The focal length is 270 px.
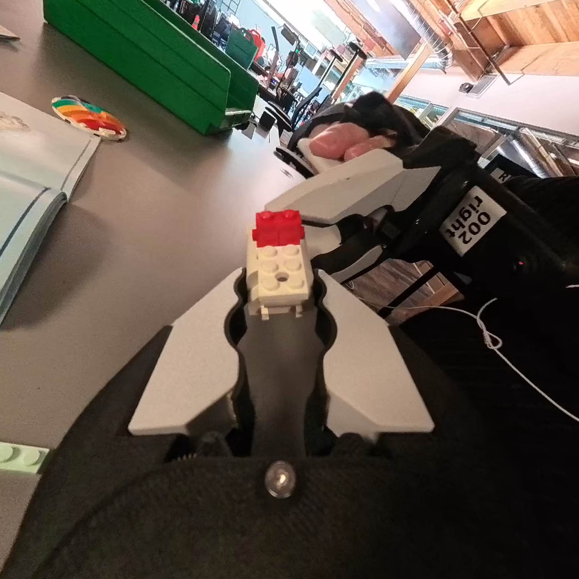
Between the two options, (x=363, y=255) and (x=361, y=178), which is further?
(x=363, y=255)

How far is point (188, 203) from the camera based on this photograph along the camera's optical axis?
0.29 m

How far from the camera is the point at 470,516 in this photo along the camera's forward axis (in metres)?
0.04

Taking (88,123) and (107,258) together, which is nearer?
(107,258)

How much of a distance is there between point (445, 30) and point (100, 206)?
6603 millimetres

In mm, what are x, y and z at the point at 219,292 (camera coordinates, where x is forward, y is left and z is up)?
(110, 29, -2)

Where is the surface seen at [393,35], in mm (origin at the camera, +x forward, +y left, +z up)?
(4796, -1781, 4362)

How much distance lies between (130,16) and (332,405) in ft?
1.83

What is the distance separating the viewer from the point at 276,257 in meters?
0.12

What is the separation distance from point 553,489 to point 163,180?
402mm

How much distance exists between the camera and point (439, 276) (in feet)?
11.40

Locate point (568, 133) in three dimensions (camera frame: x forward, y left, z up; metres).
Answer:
(3.382, -3.377, 1.884)

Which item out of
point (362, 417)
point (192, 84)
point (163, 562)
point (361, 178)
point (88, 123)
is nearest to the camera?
point (163, 562)

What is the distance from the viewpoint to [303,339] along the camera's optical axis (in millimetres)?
242

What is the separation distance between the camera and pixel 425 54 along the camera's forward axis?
4.93 metres

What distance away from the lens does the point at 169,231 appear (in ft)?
0.78

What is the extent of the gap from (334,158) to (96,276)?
15.7 centimetres

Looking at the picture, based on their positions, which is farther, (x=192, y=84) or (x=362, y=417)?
(x=192, y=84)

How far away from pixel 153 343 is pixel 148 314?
9.5cm

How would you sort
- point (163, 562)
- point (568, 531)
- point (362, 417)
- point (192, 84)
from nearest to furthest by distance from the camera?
point (163, 562)
point (362, 417)
point (568, 531)
point (192, 84)

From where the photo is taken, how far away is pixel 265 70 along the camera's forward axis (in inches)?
159.03

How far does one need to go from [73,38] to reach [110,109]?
0.663 ft

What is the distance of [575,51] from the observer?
12.005 ft
